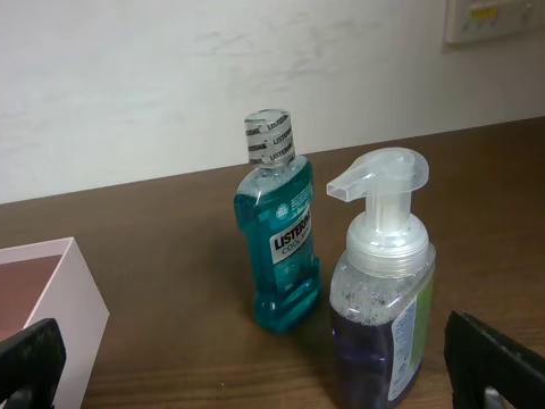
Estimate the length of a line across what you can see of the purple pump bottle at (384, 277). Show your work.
Physical span ≈ 5.2 cm
Opposite edges: (331, 279), (431, 277)
Span in the image = √((431 - 331)² + (279 - 277)²) = 100 px
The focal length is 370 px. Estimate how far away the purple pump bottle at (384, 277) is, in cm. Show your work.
Depth = focal length × physical span / span in the image = 370 × 5.2 / 100 = 19.2 cm
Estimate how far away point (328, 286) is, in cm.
34.6
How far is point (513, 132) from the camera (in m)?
0.58
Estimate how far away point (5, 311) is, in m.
0.34
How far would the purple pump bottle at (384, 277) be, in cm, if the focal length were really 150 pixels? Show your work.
Depth = focal length × physical span / span in the image = 150 × 5.2 / 100 = 7.8 cm
